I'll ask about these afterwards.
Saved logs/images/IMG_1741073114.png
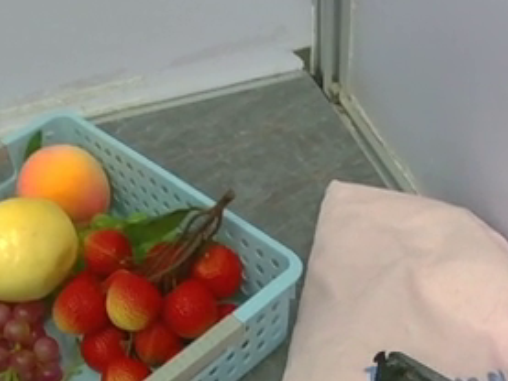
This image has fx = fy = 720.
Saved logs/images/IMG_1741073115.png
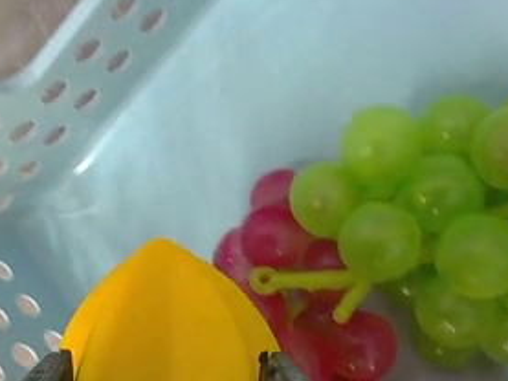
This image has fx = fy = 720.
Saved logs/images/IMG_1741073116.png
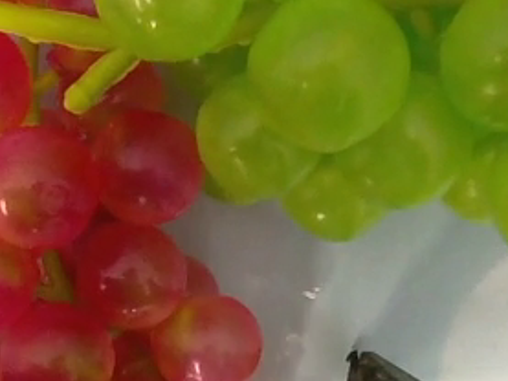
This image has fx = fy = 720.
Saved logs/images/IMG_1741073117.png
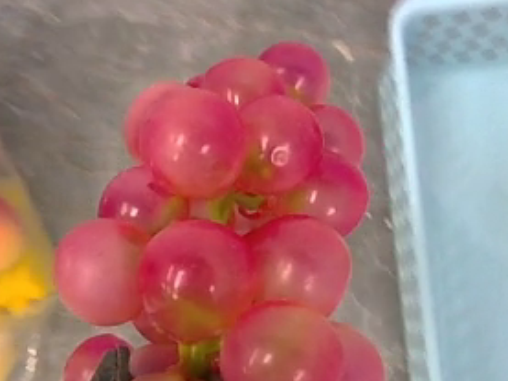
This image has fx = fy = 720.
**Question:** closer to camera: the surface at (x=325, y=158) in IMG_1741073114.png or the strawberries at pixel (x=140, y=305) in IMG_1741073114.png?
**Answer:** strawberries at pixel (x=140, y=305) in IMG_1741073114.png

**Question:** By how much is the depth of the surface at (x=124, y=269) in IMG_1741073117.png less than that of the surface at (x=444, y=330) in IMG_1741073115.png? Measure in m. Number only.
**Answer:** 0.048

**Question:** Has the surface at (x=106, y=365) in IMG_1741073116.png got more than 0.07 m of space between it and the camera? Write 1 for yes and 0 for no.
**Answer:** 1

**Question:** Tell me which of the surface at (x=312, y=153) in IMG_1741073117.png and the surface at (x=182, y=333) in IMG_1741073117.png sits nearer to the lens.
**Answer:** surface at (x=182, y=333) in IMG_1741073117.png

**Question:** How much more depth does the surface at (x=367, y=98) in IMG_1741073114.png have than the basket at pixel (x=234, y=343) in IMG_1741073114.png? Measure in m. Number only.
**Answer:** 0.324

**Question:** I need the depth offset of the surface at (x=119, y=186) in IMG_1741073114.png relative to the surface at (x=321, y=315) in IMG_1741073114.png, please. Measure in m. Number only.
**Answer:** 0.106

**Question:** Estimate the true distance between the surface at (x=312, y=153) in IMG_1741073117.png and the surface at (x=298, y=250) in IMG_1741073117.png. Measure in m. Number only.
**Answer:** 0.023

